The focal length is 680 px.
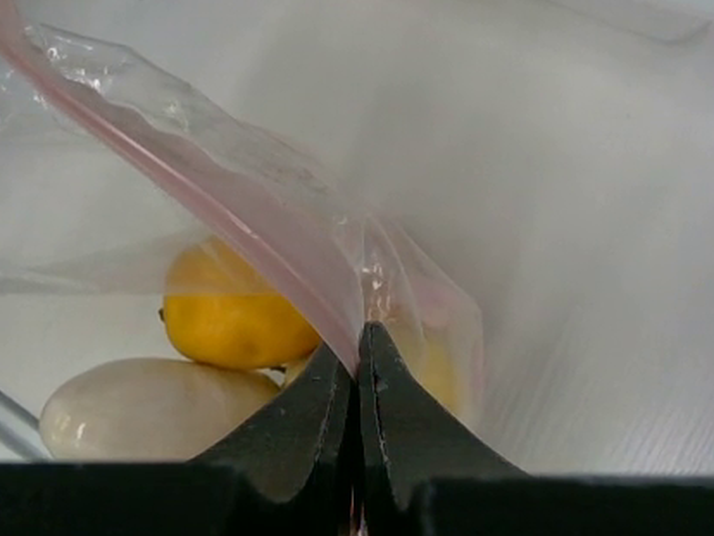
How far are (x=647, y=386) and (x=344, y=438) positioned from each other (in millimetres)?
301

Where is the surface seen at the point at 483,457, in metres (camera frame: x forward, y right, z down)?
(0.080, 0.015, 0.022)

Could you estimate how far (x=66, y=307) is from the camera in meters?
0.44

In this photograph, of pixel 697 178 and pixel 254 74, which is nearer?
pixel 697 178

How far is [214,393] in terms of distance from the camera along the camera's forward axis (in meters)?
0.29

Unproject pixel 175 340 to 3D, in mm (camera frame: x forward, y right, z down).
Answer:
(308, -82, 32)

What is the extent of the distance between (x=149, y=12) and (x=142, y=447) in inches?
12.80

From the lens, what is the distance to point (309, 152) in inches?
16.32

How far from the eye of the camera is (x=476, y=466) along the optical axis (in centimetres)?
7.7

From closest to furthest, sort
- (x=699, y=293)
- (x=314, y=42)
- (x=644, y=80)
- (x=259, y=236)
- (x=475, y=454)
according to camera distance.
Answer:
1. (x=475, y=454)
2. (x=259, y=236)
3. (x=699, y=293)
4. (x=644, y=80)
5. (x=314, y=42)

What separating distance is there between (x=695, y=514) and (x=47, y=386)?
1.500ft

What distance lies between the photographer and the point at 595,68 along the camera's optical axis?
37.9 centimetres

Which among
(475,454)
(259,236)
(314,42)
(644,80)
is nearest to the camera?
(475,454)

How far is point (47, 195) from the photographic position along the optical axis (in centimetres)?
46.4

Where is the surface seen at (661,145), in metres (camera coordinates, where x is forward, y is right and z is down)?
(0.364, 0.168, -0.067)

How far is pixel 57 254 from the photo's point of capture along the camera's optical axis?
1.483 ft

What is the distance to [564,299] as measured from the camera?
0.36m

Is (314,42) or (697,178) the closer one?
(697,178)

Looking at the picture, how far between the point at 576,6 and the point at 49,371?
1.284 ft

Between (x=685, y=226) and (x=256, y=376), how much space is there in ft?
0.78

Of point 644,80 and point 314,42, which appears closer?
point 644,80

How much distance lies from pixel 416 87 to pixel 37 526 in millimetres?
395

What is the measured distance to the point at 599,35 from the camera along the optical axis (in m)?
0.38
